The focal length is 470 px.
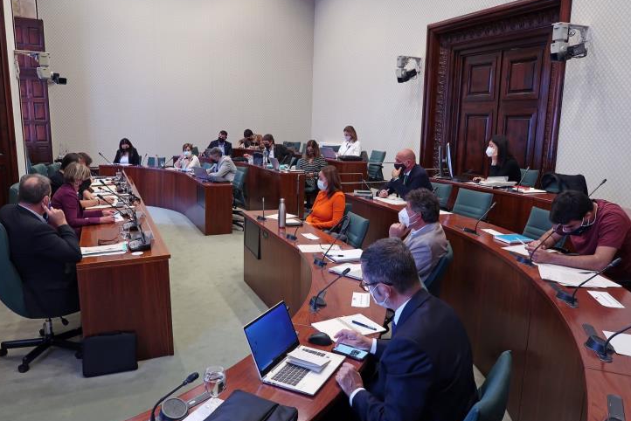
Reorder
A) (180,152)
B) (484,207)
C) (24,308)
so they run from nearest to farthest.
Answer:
(24,308) < (484,207) < (180,152)

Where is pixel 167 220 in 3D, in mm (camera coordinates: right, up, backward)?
(-2362, -160, -7486)

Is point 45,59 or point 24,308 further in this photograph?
point 45,59

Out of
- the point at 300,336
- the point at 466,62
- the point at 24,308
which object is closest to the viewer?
the point at 300,336

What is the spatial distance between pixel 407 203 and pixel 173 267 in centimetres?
315

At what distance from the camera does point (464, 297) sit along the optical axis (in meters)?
3.41

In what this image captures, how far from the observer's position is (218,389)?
1.56 metres

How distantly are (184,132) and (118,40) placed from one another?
2.34 metres

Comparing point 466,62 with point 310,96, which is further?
point 310,96

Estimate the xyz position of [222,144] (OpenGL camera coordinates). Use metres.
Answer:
(-1.93, 1.37, -9.76)

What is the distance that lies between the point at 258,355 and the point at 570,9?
19.2 feet

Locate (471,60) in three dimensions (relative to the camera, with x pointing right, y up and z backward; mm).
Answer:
(2474, 2378, -7494)

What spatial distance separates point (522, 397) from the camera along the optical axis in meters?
2.41

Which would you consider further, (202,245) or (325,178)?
(202,245)

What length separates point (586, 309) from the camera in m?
2.12

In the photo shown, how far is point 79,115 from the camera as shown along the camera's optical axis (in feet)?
32.6

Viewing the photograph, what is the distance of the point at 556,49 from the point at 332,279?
4.22 meters

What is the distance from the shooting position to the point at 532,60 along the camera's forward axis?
21.2ft

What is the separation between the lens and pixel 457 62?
7.72m

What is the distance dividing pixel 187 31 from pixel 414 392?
35.2 feet

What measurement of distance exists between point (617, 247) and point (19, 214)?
11.3 feet

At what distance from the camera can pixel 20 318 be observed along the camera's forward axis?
12.2 ft

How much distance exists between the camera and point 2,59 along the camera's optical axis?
5.45 metres
